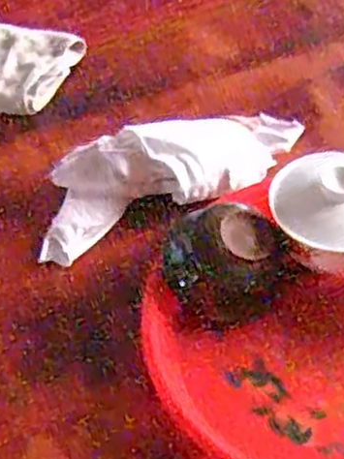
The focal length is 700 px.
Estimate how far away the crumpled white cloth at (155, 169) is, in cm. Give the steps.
Edges: (41, 244), (304, 128)
Actual size ≈ 22.7 cm
Size in the image = √((304 − 41)² + (244 − 128)²) = 287 px
Depth = focal length × actual size ÷ size in the image = 700 × 22.7 ÷ 287 = 55.4 cm
